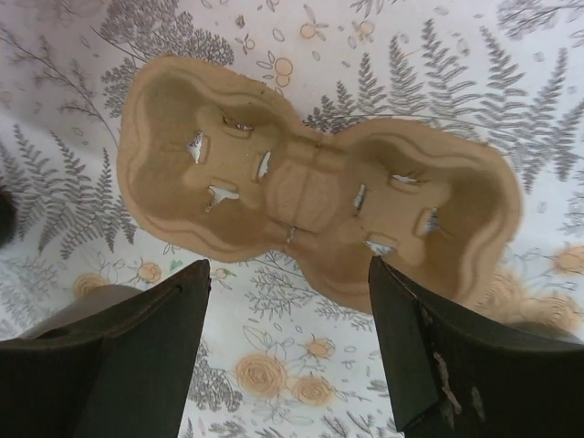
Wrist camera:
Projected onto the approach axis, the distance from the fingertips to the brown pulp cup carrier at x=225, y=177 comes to 9.6 centimeters.
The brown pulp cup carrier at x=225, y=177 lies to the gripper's left.
